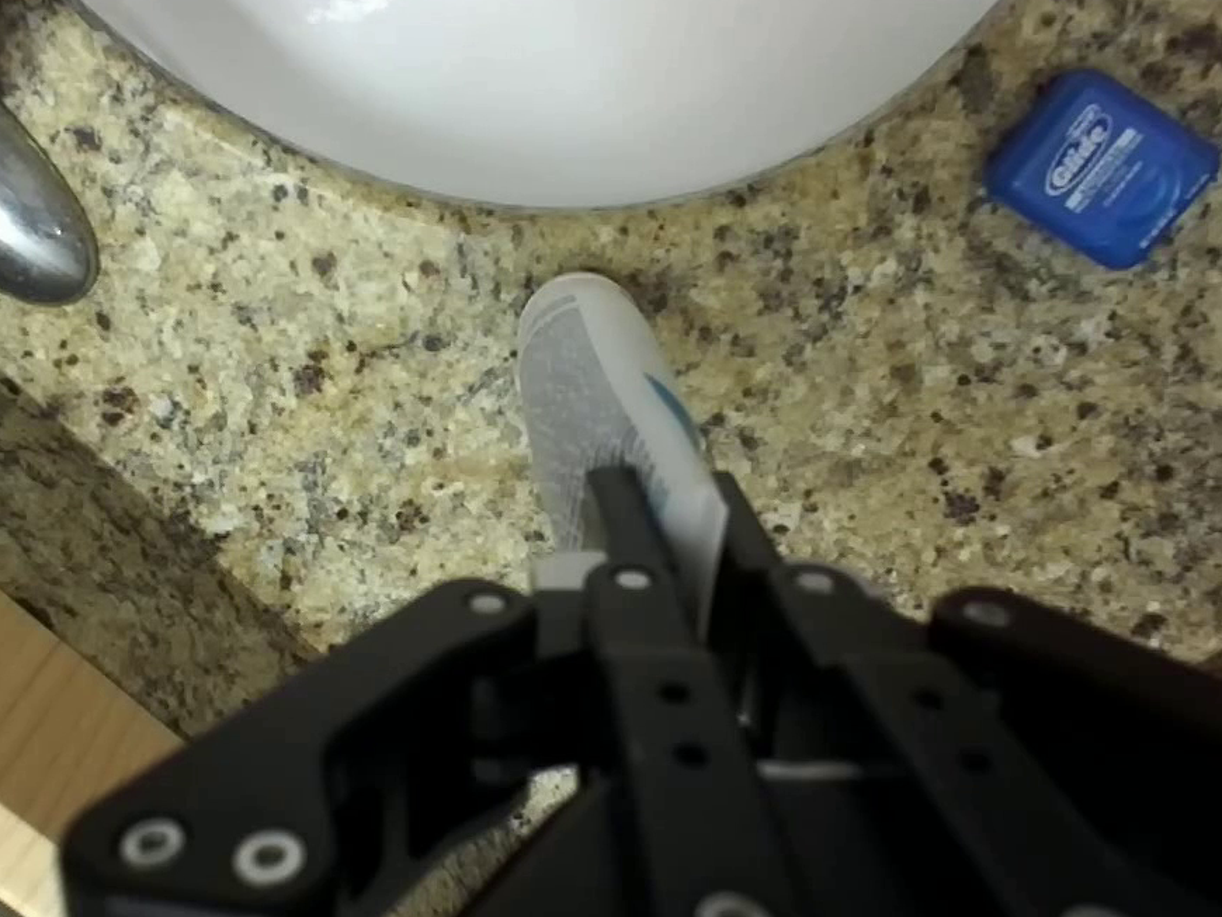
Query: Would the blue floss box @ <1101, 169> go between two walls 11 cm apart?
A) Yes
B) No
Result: A
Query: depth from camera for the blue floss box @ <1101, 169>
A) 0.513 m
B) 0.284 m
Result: B
